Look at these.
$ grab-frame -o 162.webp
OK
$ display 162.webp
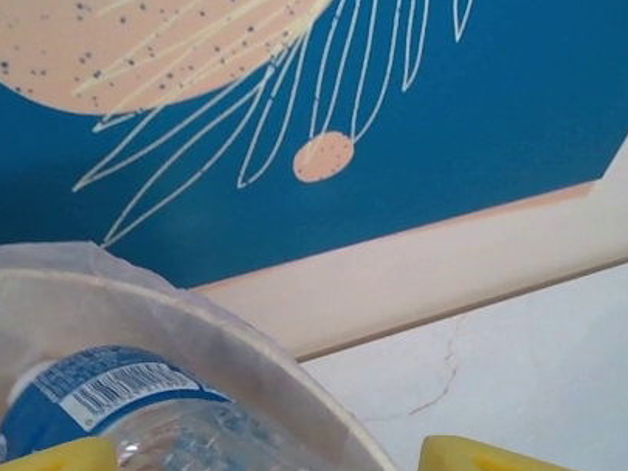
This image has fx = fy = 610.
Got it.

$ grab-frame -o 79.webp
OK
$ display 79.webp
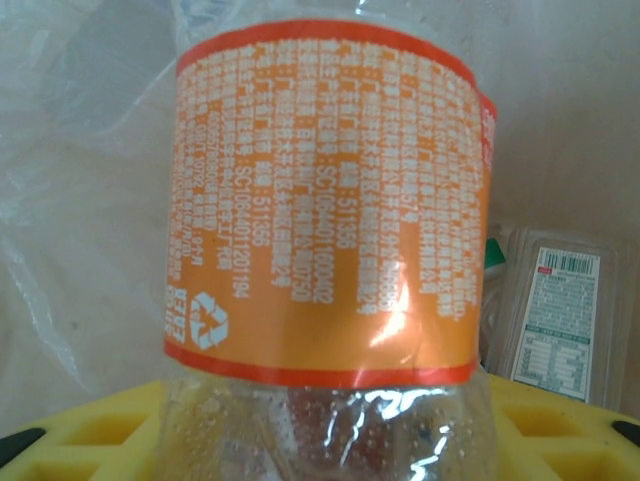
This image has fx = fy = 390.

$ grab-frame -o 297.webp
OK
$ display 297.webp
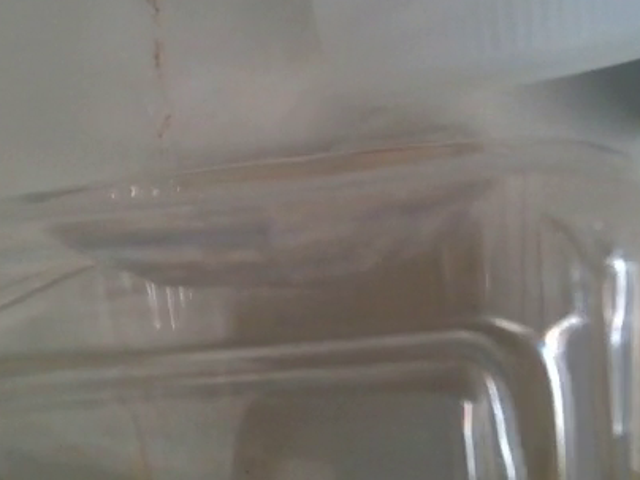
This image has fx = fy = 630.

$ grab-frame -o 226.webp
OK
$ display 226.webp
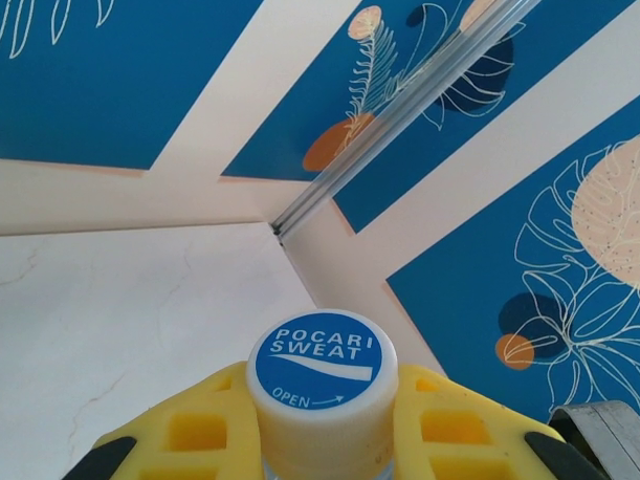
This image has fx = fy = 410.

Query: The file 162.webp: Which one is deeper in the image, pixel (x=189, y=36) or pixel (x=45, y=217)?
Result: Pixel (x=45, y=217)
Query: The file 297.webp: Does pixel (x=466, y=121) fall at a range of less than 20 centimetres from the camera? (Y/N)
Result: Y
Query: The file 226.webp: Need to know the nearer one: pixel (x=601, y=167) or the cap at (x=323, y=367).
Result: The cap at (x=323, y=367)
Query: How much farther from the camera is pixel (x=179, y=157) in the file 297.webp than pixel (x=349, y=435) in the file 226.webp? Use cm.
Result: 2.0 centimetres
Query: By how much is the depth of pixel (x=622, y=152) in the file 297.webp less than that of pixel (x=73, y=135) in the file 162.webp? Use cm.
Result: 18.1 centimetres
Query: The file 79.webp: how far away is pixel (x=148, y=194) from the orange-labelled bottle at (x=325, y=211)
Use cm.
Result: 13.0 centimetres
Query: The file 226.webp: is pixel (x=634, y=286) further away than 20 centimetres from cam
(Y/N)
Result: Y
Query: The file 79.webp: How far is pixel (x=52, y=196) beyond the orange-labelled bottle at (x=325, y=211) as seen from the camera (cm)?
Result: 7.7 centimetres
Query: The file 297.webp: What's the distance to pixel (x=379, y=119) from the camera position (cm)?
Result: 8.7 centimetres
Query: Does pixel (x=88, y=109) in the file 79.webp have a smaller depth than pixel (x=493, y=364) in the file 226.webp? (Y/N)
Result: Y
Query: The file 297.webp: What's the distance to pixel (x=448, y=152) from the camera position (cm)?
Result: 8.6 centimetres
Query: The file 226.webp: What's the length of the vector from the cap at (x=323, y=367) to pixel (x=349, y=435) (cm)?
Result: 1.3 centimetres
